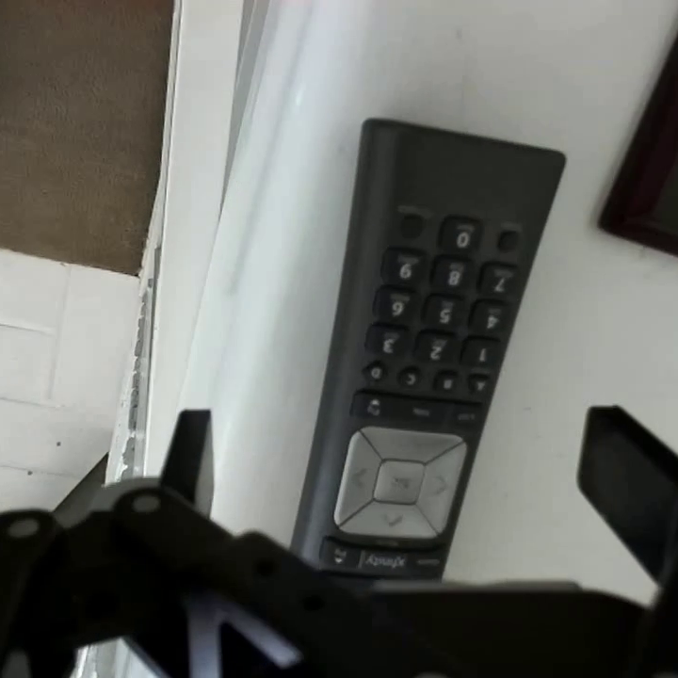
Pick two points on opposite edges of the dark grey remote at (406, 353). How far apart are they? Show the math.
Physical size ≈ 4.5 cm
Edges: (332, 340), (498, 371)
Apparent size = sqrt((498 - 332)^2 + (371 - 340)^2) = 169 px
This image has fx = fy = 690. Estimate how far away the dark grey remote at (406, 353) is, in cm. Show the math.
Depth = focal length * physical size / apparent size = 690 * 4.5 / 169 = 18.4 cm
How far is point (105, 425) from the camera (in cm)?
154.8
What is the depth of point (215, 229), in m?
0.338
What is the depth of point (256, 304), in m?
0.208
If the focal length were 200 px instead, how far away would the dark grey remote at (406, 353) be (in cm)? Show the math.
Depth = focal length * physical size / apparent size = 200 * 4.5 / 169 = 5.3 cm
